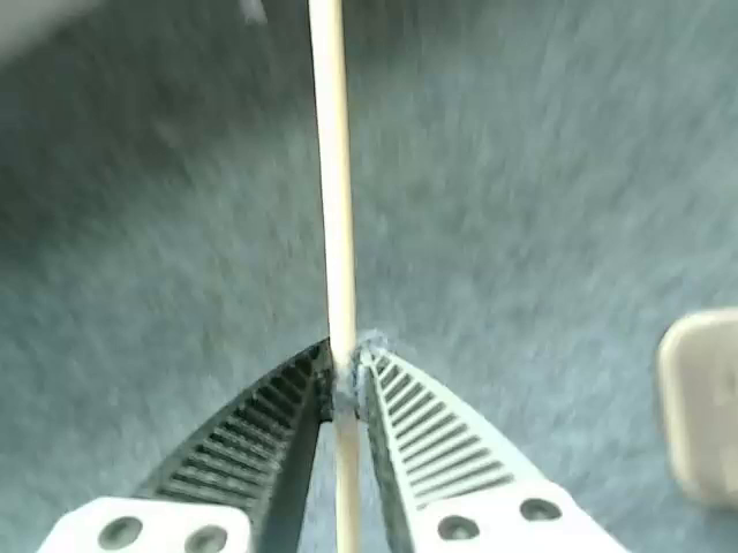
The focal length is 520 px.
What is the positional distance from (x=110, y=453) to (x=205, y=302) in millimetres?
90

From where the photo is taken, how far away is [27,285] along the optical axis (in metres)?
0.286

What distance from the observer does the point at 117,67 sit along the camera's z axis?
289 mm

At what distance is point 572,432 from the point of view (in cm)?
23.5

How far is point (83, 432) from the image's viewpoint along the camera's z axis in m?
0.270

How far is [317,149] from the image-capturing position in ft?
0.885

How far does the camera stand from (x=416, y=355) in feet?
0.820

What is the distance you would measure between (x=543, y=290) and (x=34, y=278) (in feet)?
0.881

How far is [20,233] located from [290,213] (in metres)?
0.155

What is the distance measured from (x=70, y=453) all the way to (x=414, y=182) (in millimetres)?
224

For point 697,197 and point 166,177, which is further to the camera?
point 166,177

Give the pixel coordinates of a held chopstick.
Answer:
(332,173)

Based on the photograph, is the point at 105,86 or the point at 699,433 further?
the point at 105,86

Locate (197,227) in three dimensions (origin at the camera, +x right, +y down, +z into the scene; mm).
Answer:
(-90, -26, 275)

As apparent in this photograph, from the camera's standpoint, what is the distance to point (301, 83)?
0.273m

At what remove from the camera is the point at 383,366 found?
125 millimetres

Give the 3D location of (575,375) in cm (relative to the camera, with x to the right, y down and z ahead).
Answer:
(9.5, 4.5, 23.8)
